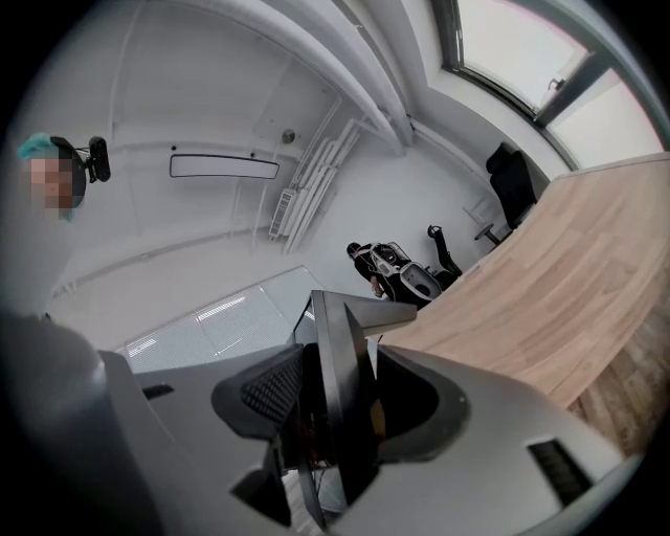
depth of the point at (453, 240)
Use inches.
~76 inches.
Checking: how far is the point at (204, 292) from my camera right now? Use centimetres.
~195 centimetres.
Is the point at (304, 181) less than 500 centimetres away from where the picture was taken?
Yes.
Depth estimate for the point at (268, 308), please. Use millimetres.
~2350 millimetres.
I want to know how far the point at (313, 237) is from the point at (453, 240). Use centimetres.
~256 centimetres.
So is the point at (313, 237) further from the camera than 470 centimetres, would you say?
No.
